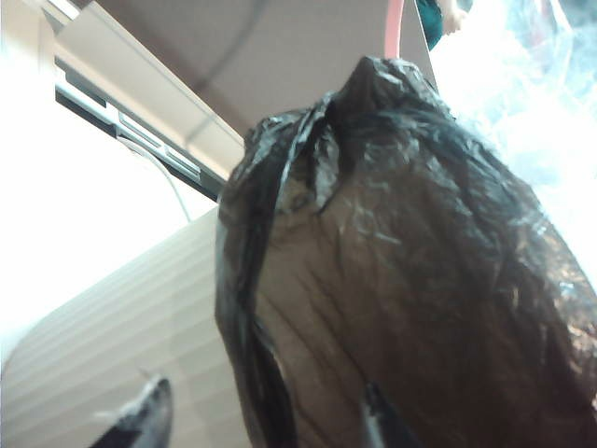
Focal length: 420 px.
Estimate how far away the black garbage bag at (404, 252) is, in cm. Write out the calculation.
Physical size: about 10.0 cm
Endpoints: (217, 252), (570, 252)
Size in pixels = 570 - 217 = 353 px
Depth = focal length * physical size / size in pixels = 420 * 10.0 / 353 = 11.9 cm
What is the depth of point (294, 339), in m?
0.12
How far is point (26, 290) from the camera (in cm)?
27.1
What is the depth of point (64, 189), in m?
0.34
